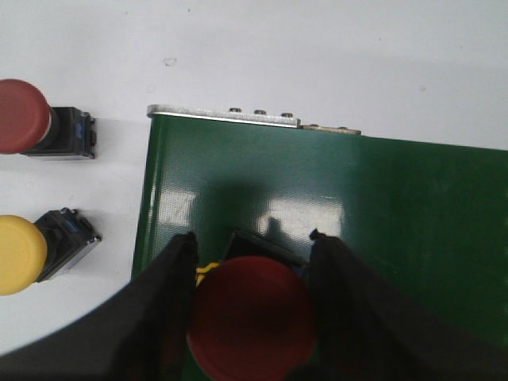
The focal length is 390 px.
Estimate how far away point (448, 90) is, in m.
0.28
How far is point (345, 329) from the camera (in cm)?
9.4
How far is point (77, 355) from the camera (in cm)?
6.1
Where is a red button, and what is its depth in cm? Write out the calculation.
Location: (25, 114)
Edges: (25, 82), (25, 150)
Apparent size = 150 - 82 = 68 px
Actual size ≈ 3.4 cm
Distance = focal length · actual size / apparent size = 390 · 3.4 / 68 = 19.5 cm
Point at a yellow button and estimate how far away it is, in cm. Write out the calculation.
Location: (24, 249)
Edges: (23, 218), (23, 288)
Apparent size = 288 - 218 = 70 px
Actual size ≈ 3.3 cm
Distance = focal length · actual size / apparent size = 390 · 3.3 / 70 = 18.4 cm
